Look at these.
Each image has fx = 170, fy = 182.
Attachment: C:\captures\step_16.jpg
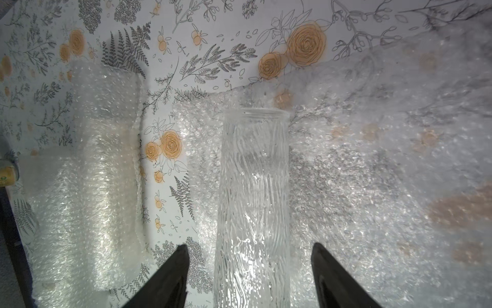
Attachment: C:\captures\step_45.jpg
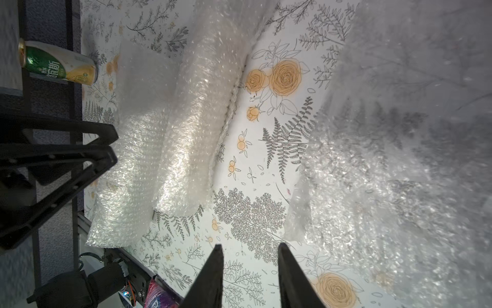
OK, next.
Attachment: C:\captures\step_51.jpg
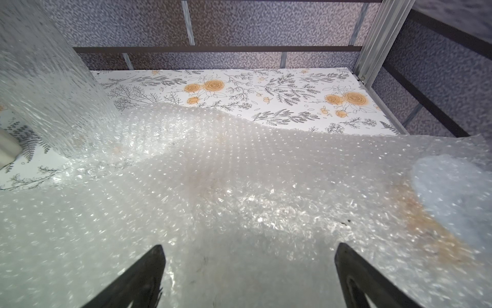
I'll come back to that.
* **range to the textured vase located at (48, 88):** 17.0 centimetres
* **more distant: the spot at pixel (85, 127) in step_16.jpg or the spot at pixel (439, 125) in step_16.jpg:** the spot at pixel (85, 127) in step_16.jpg
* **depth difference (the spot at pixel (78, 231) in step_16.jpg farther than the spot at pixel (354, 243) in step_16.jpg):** 9.9 centimetres
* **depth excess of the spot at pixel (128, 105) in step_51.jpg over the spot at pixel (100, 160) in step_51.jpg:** 7.4 centimetres
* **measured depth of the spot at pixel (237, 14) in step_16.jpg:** 20.2 centimetres
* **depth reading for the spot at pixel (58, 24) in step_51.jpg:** 34.0 centimetres
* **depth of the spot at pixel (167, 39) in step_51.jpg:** 37.1 centimetres
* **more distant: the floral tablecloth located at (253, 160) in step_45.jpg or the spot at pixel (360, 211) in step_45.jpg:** the floral tablecloth located at (253, 160) in step_45.jpg
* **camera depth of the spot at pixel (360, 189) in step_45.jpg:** 17.6 centimetres
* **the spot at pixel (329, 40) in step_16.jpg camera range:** 17.4 centimetres
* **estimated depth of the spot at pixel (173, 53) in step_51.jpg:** 39.0 centimetres
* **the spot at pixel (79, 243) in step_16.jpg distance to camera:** 29.1 centimetres
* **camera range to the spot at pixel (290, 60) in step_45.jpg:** 20.5 centimetres
